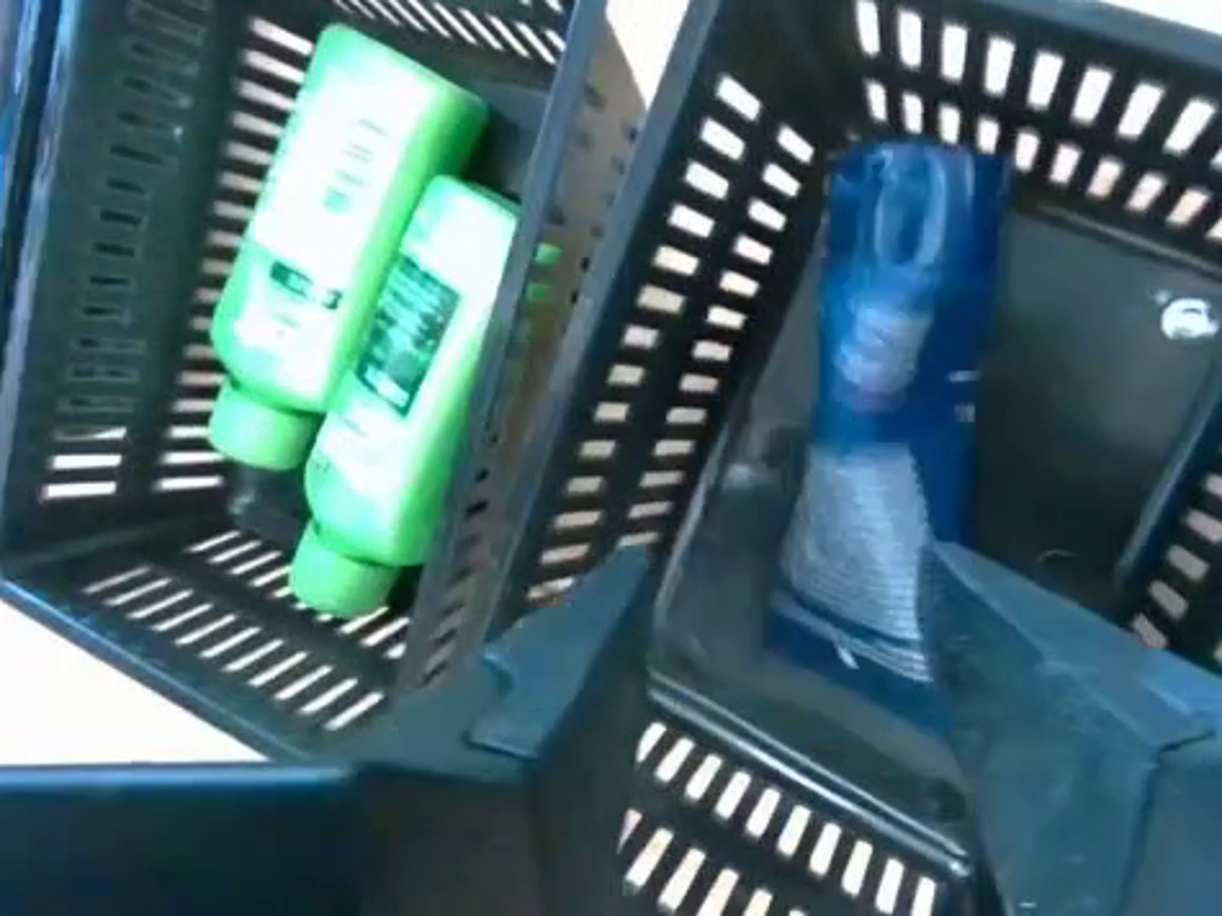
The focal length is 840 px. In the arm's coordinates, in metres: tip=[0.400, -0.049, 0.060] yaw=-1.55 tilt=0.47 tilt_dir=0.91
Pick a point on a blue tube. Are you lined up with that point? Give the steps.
Blue tube: pixel (878, 400)
Where the gripper would land: (873, 543)
Error right in the image ≈ 0.002 m
Error up in the image ≈ 0.025 m
Image right, in the arm's axes = (cos(yaw), sin(yaw)) = (cos(-1.55), sin(-1.55)) = (0.021, -1.000)
Image up, in the arm's axes = (-sin(yaw), cos(yaw)) = (1.000, 0.021)
Move = error right × image right + error up × image up = 0.002 × (0.021, -1.000) + 0.025 × (1.000, 0.021) = (0.025, -0.001) m
Goal = tip + move = (0.400, -0.049) + (0.025, -0.001) = (0.425, -0.050) m
Length of the move = √(0.025² + (-0.001)²) = 0.025 m
Lined up (within 0.02 m)? 0.025 ≥ 0.02, so no
